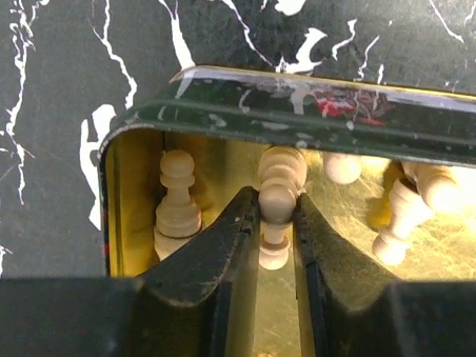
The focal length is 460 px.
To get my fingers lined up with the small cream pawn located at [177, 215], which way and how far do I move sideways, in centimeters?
3.2 centimeters to the left.
